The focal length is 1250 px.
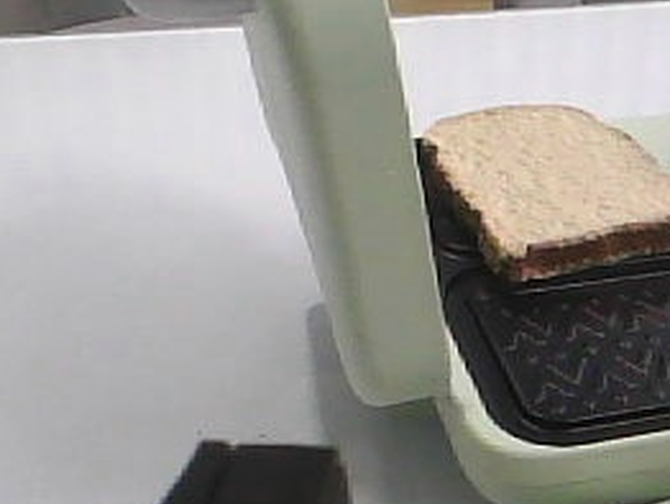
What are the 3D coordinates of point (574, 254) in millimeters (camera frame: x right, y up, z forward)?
(101, -1, 523)

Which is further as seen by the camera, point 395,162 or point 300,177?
point 300,177

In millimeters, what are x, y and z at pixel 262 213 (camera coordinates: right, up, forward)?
(-39, 21, 699)

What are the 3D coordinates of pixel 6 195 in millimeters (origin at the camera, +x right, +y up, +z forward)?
(-177, 31, 725)

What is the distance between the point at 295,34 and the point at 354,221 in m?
0.059

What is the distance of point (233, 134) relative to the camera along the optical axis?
2.583 ft

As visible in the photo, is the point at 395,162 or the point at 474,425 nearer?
the point at 395,162

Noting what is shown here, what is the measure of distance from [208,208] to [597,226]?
9.99 inches

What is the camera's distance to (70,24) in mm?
1758

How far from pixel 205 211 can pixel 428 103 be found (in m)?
0.188

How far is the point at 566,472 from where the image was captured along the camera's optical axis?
432 mm

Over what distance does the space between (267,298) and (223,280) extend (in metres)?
0.030

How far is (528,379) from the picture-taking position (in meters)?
0.473

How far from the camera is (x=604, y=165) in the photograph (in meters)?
0.577

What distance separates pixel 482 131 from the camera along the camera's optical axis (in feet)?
2.014

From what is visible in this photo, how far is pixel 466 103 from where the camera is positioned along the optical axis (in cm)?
81.5

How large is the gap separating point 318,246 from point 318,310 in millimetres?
217

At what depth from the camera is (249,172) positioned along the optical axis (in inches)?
29.28

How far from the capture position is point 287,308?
0.618 m

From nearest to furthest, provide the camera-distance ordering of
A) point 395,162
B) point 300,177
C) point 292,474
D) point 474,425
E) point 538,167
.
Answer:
1. point 292,474
2. point 395,162
3. point 300,177
4. point 474,425
5. point 538,167

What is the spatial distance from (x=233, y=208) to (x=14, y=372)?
16.8 cm

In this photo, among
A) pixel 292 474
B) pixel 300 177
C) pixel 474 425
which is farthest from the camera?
pixel 474 425

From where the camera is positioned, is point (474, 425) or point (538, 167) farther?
point (538, 167)
